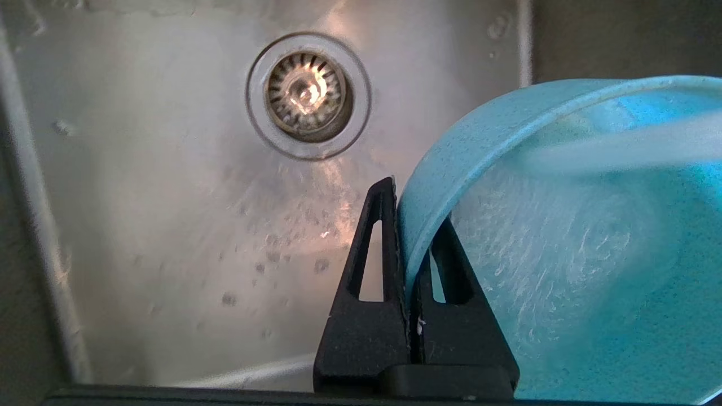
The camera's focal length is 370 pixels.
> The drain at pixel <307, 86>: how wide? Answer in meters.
0.122m
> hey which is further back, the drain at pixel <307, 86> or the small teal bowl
the drain
